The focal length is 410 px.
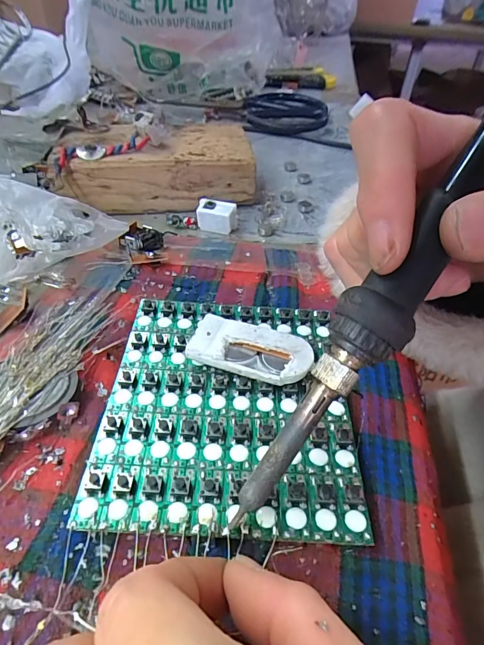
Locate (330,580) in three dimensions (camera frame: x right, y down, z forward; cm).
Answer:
(2.8, 8.2, 13.1)

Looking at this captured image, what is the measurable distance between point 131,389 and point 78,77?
0.42 meters

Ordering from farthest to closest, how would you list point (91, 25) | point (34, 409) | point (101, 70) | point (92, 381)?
point (101, 70)
point (91, 25)
point (92, 381)
point (34, 409)

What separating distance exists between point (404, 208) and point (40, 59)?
1.521 feet

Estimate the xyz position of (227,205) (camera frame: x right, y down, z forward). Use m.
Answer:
(-0.010, -0.080, 0.282)

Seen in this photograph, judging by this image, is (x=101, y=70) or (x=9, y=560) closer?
(x=9, y=560)

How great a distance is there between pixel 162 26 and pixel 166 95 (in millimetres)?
79

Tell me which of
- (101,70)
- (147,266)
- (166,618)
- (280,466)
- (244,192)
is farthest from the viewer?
(101,70)

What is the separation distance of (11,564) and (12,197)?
17.6cm

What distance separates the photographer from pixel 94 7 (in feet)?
1.38

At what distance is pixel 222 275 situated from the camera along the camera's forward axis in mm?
249

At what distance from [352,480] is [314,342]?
6.8cm

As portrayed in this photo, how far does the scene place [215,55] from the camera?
49.4 cm

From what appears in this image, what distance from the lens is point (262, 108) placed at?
47.3cm

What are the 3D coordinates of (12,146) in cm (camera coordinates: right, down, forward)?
(-20.1, -15.4, 36.2)

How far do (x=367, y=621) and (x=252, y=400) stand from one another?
3.13 inches

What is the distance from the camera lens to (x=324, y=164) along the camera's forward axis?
402 millimetres

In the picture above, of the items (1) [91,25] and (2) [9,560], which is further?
(1) [91,25]

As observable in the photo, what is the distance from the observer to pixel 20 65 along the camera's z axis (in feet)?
1.39

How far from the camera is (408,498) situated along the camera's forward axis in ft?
0.50

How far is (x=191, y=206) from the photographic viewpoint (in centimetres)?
31.0

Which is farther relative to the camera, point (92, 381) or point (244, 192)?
point (244, 192)

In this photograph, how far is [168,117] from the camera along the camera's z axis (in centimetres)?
47.3
